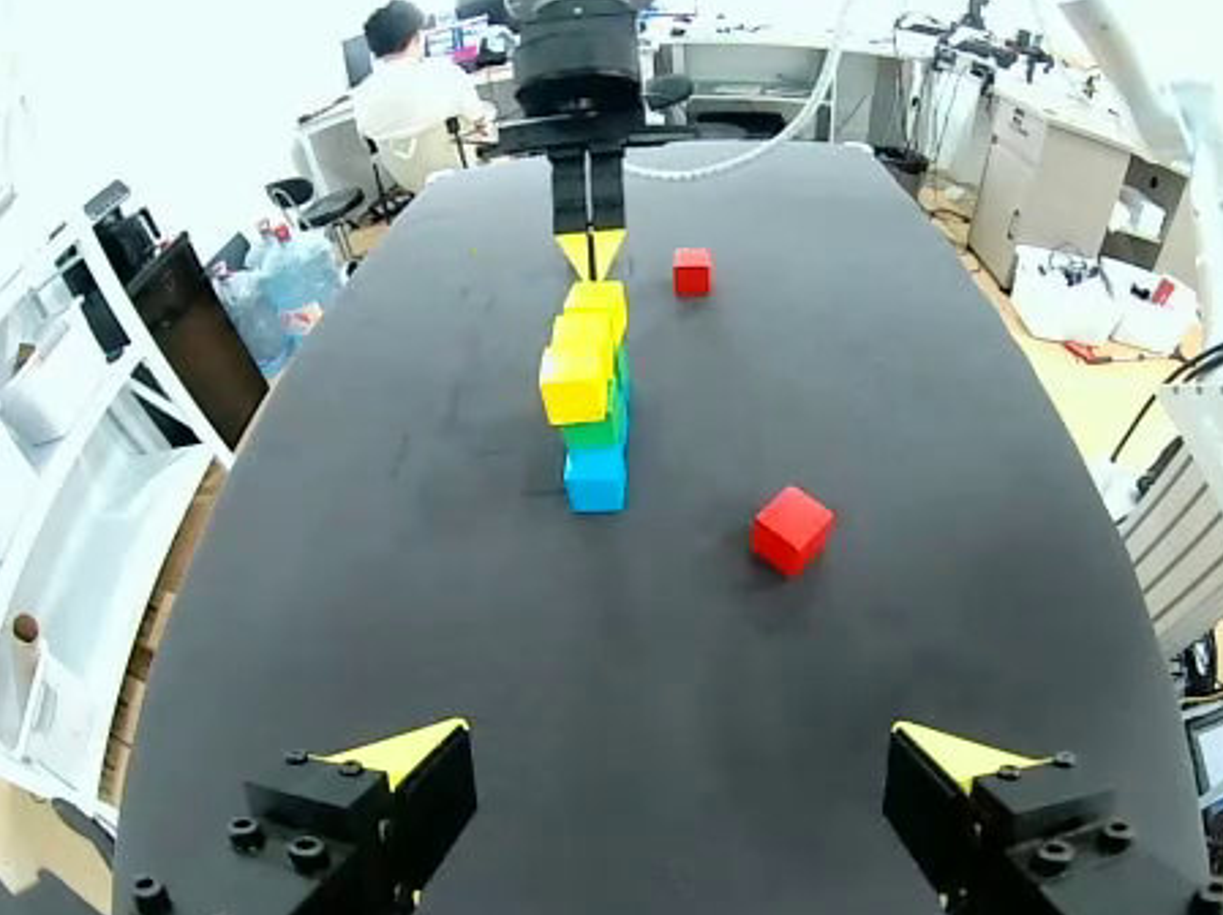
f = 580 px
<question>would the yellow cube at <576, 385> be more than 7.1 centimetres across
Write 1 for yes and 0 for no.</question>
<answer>0</answer>
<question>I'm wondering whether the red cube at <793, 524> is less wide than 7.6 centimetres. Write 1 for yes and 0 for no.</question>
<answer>1</answer>
